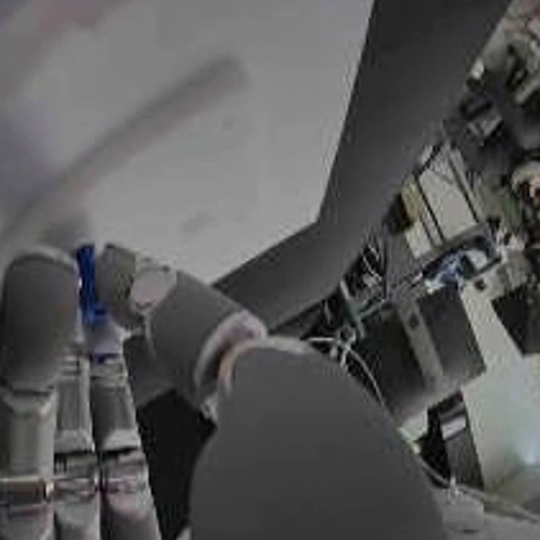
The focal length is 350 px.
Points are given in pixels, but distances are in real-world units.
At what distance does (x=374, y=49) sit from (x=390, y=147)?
9.5 centimetres

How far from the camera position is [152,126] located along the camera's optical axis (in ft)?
0.324

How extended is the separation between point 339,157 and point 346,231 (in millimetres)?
143

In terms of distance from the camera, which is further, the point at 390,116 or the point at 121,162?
the point at 390,116

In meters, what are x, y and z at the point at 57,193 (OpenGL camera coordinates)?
(-0.062, 0.022, -0.092)

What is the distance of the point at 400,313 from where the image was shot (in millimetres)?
1260

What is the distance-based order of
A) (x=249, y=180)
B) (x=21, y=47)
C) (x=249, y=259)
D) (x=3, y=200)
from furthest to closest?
(x=249, y=259) > (x=249, y=180) > (x=3, y=200) > (x=21, y=47)

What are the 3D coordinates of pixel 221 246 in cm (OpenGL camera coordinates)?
(-2.8, 1.1, -20.5)

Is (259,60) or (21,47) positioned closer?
(21,47)

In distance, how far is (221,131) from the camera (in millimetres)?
120

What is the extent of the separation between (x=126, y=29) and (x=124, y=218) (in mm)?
61

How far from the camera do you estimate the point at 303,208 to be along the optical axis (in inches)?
9.02

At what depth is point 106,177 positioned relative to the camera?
0.098 metres

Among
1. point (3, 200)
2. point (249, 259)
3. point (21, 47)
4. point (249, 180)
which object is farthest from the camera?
point (249, 259)

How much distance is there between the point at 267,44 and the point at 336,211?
0.186 m

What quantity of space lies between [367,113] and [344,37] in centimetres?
6.7

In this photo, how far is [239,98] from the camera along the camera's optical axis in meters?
0.113

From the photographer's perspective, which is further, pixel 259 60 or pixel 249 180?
pixel 249 180

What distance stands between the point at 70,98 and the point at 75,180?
0.080ft

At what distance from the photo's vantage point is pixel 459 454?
316.6cm

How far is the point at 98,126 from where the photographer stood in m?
0.088

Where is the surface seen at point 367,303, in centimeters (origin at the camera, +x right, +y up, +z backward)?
(36.2, -8.5, -129.5)

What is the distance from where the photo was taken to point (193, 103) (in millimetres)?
102
